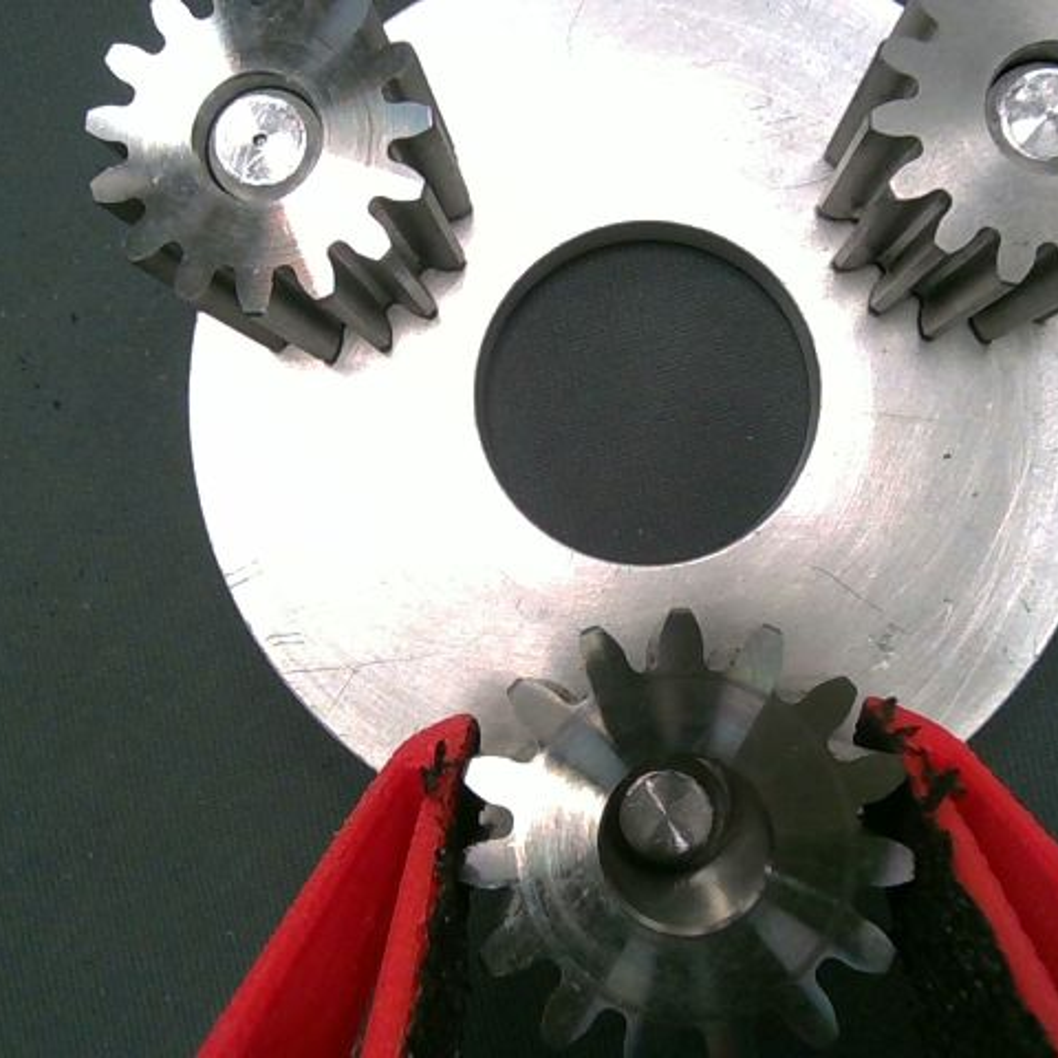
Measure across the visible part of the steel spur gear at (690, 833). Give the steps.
Real span ≈ 3.4 cm
Endpoints: (508, 833), (867, 833)
Apparent span = 867 - 508 = 359 px
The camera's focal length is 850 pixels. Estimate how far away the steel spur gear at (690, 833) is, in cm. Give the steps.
Distance = focal length × real span / apparent span = 850 × 3.4 / 359 = 8.1 cm
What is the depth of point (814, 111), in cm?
12.7
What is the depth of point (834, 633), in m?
0.126
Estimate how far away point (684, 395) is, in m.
0.133
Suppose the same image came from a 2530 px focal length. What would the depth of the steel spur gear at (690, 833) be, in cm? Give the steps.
Distance = focal length × real span / apparent span = 2530 × 3.4 / 359 = 24.0 cm
